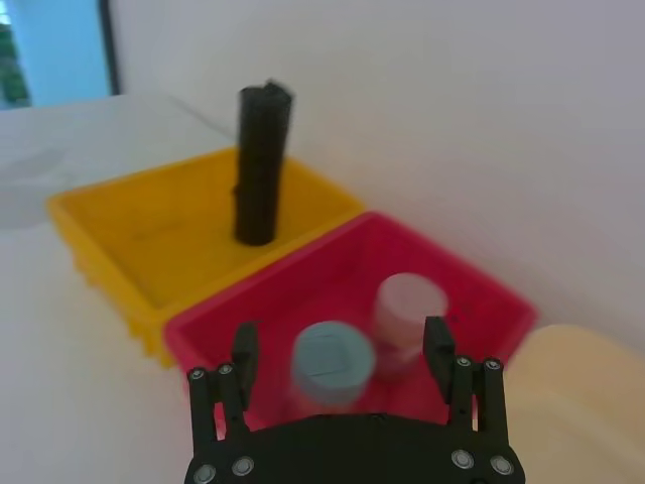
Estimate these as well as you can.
what is distance between the spot at (183, 306) and the garbage bag at (259, 166)
(A) 14.9 cm
(B) 22.3 cm
(C) 10.0 cm
Answer: (A) 14.9 cm
Distance from the spot at (314, 45) to the spot at (124, 410)?
(A) 19.1 cm
(B) 157.6 cm
(C) 78.0 cm
(D) 38.6 cm
Answer: (D) 38.6 cm
What is the distance between the camera and the garbage bag at (259, 166)?
(A) 36.4 cm
(B) 77.1 cm
(C) 163.6 cm
Answer: (A) 36.4 cm
Let me know the depth of the spot at (183, 306).
(A) 48.3 cm
(B) 27.5 cm
Answer: (B) 27.5 cm
